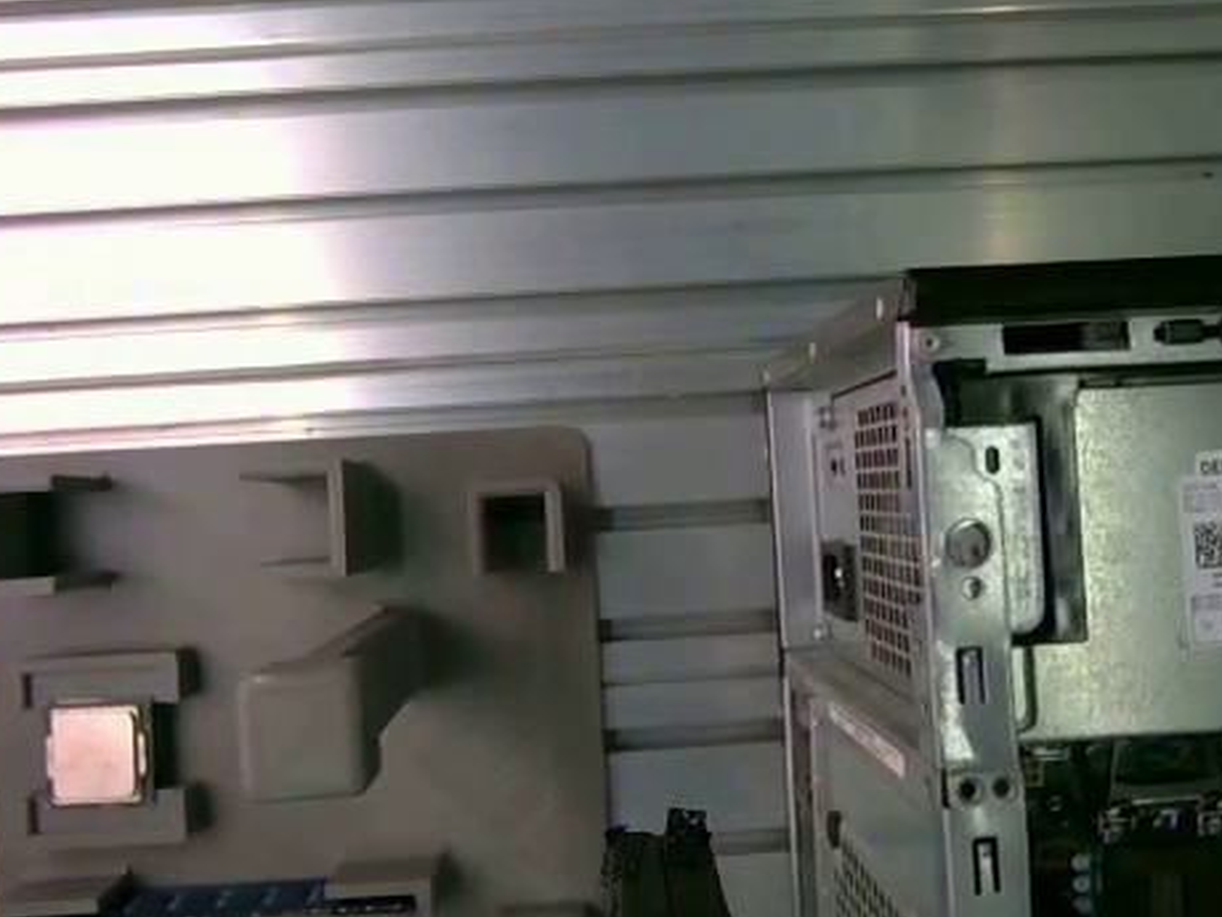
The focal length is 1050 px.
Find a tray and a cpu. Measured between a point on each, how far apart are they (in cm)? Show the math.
Tray: pixel (522, 689), depth ≈ 37.5 cm
Cpu: pixel (96, 750), depth ≈ 35.6 cm
Gap across the image ≈ 14.5 cm
Depth gap = 37.5 − 35.6 = 1.9 cm
Total distance = √(gap across the image² + depth gap²) = √(14.5² + 1.9²) = 14.6 cm
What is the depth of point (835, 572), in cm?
34.3
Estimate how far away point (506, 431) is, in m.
0.38
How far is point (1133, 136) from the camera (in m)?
0.39
